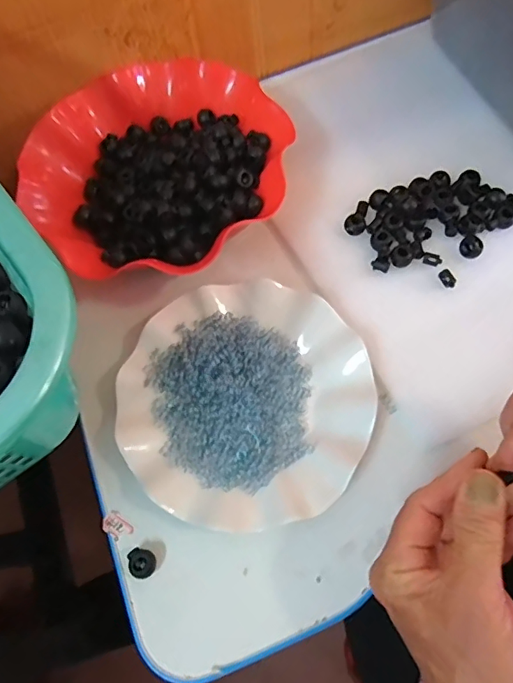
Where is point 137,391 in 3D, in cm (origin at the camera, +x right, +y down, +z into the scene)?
(-8.9, 3.8, 37.5)

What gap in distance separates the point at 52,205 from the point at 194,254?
0.147 metres

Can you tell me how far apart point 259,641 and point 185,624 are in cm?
4.9

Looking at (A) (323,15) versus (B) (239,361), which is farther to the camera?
(A) (323,15)

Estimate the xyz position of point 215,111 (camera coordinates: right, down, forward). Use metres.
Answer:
(-0.039, -0.218, 0.472)

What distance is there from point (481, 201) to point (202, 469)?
31.3 cm

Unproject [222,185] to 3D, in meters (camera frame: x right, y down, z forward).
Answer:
(-0.027, -0.125, 0.400)

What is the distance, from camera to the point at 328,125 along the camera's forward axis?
0.481 m

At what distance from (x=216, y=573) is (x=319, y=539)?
0.073 m

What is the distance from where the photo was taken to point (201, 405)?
367 millimetres

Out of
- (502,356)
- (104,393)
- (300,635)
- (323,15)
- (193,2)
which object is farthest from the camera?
(323,15)

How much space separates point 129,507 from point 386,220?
30.3 centimetres

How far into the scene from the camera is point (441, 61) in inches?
19.55

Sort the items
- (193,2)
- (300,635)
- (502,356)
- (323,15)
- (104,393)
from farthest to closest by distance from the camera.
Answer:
(323,15) → (193,2) → (104,393) → (502,356) → (300,635)

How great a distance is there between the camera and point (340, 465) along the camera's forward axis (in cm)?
33.0

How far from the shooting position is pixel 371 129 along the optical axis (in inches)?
18.92

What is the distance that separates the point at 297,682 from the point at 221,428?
72.8cm

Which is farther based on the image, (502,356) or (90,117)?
(90,117)

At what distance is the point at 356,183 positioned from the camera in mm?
460

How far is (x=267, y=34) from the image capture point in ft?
1.640

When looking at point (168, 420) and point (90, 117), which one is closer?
point (168, 420)

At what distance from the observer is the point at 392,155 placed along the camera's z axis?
46.8cm

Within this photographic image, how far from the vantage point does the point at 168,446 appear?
0.357 metres
